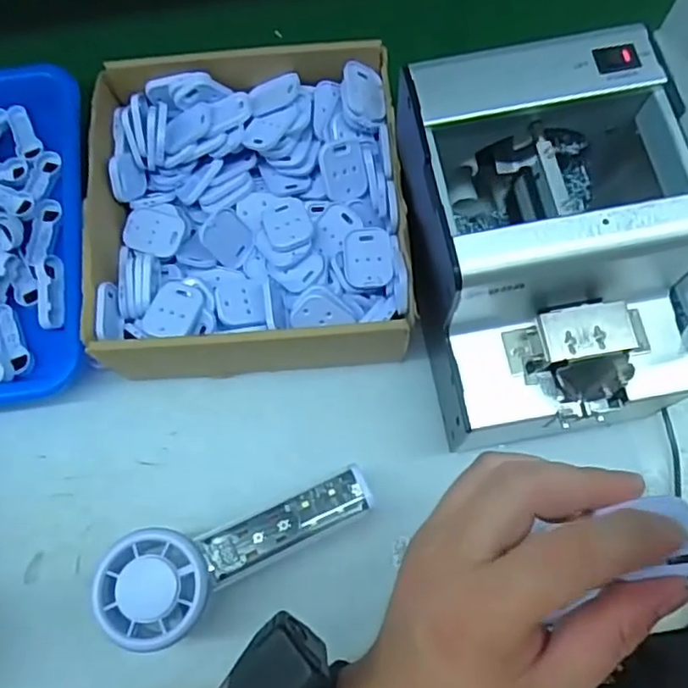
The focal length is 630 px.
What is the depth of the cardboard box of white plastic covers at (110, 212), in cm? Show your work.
Endpoints: (242, 49), (242, 374)
Physical span ≈ 20.8 cm
Apparent span = 374 − 49 = 325 px
Distance from the camera = focal length × physical span ÷ apparent span = 630 × 20.8 ÷ 325 = 40.3 cm
